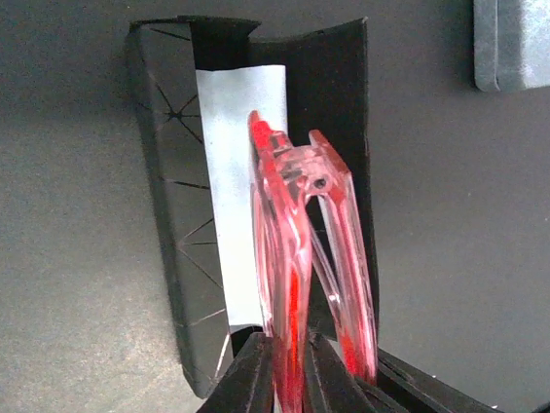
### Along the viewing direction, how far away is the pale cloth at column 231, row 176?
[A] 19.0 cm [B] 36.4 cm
[A] 19.0 cm

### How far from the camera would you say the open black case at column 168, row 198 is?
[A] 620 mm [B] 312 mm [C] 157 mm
[C] 157 mm

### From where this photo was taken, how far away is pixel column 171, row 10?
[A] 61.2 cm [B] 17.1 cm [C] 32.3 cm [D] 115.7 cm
[B] 17.1 cm

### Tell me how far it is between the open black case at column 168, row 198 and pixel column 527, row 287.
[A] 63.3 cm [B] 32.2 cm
[B] 32.2 cm

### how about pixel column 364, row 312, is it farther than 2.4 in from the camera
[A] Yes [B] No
[A] Yes

